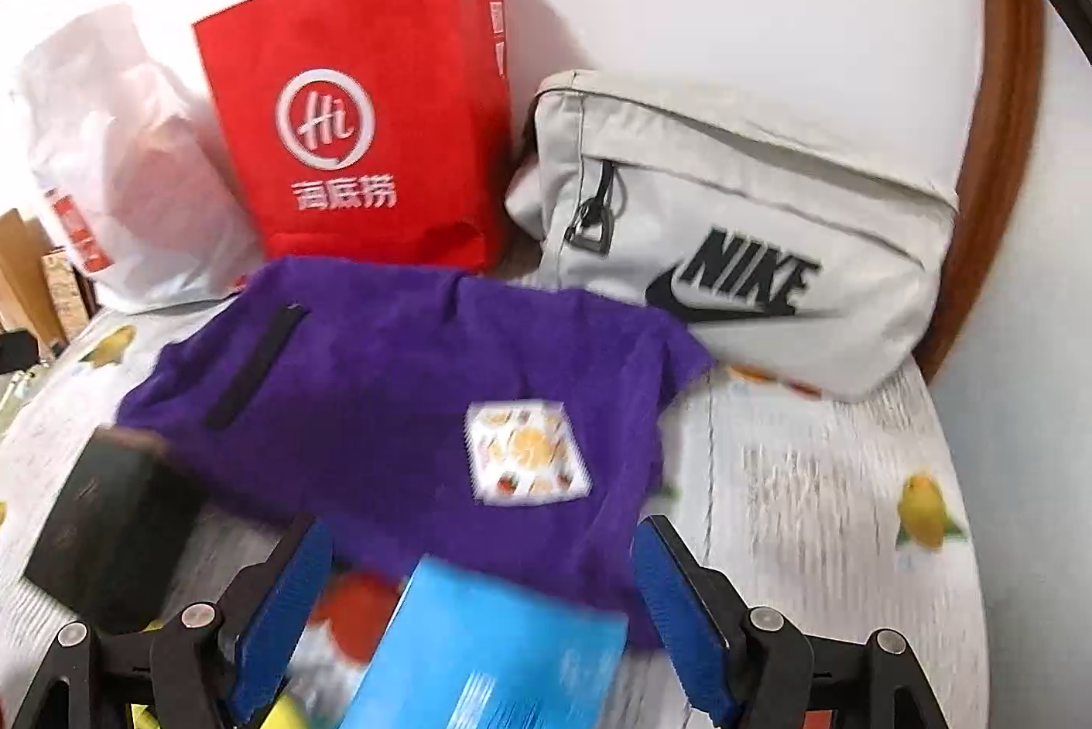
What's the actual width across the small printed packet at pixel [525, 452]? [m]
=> 0.063 m
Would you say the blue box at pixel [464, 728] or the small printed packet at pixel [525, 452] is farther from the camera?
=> The small printed packet
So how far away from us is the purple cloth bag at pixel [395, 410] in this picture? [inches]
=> 12.1 in
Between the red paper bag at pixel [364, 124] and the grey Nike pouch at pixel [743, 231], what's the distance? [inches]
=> 10.7 in
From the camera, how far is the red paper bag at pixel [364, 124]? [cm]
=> 30.1 cm
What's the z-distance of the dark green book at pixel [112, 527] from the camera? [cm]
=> 19.2 cm
